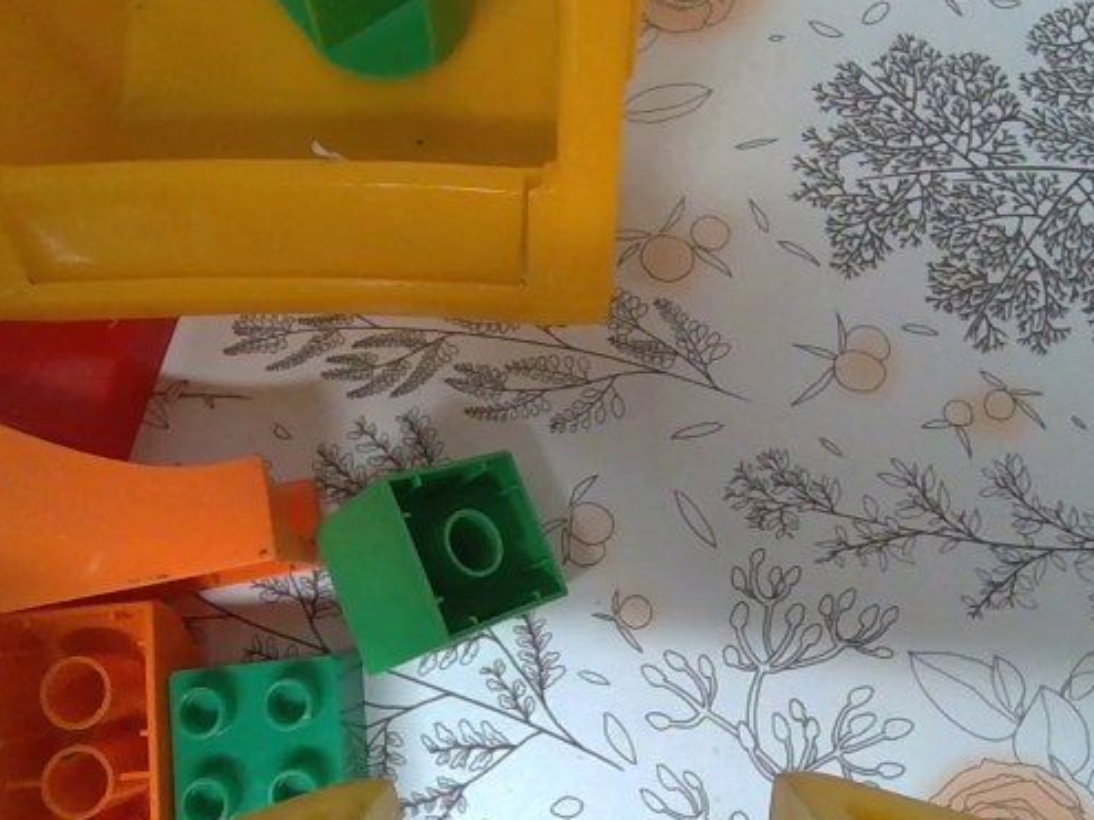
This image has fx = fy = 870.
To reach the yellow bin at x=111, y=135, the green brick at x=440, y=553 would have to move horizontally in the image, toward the left.
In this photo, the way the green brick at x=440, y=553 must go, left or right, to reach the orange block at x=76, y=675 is left.
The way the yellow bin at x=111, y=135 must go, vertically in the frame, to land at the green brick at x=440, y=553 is down.
